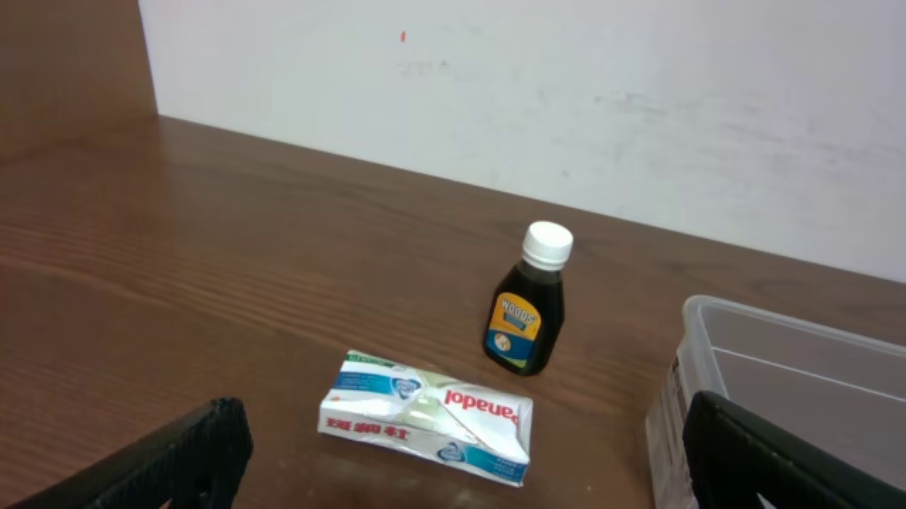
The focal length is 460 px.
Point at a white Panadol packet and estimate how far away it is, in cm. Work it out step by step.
Pixel: (429, 416)
Edge pixels: (330, 389), (529, 445)
Apparent size = sqrt((529 - 330)**2 + (445 - 389)**2) = 207 px
True size ~ 11.8 cm
Distance from the camera = focal length * true size / apparent size = 460 * 11.8 / 207 = 26.2 cm
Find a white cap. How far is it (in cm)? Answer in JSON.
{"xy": [548, 245], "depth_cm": 28.9}
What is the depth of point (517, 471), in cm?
25.5
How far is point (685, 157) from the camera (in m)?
0.551
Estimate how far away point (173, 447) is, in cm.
7.2
